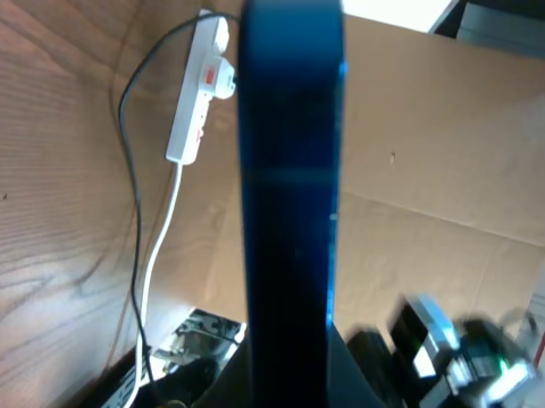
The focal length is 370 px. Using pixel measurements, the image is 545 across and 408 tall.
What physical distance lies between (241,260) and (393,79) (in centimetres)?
57.9

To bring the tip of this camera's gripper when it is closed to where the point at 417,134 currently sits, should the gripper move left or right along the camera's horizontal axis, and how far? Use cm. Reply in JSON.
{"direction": "right", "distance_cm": 33.3}

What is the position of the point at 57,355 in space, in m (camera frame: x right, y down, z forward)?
(-0.225, 0.159, 0.400)

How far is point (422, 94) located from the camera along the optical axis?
0.825 meters

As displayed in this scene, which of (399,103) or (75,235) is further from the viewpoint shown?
(399,103)

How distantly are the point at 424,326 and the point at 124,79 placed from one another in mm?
355

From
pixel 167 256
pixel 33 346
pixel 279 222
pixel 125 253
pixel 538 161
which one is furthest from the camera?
pixel 538 161

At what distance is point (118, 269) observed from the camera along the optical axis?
0.480 m

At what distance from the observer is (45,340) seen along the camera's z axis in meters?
0.375

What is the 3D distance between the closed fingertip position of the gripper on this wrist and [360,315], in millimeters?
896

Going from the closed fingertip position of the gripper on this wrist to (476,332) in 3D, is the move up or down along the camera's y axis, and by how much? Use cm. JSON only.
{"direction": "down", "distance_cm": 7.6}

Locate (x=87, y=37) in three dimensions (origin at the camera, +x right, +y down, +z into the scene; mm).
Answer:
(-151, -136, 311)

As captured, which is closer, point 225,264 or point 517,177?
point 517,177

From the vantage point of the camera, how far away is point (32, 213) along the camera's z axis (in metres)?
0.308

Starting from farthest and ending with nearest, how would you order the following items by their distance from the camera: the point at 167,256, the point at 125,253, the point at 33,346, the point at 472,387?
the point at 167,256
the point at 125,253
the point at 33,346
the point at 472,387

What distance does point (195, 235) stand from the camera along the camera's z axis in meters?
0.770

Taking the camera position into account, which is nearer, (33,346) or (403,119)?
(33,346)

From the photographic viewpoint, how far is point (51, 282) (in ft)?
1.172

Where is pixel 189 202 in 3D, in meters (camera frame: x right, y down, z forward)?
(-0.148, -0.003, 0.672)

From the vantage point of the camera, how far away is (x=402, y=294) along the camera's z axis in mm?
895

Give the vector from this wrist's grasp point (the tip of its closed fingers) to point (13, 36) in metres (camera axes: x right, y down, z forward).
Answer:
(-0.172, -0.141, 0.152)

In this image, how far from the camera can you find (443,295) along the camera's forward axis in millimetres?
873

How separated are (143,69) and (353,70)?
1.918 ft

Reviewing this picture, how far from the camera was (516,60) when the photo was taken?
0.770m

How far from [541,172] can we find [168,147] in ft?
2.621

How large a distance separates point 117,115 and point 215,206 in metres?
0.475
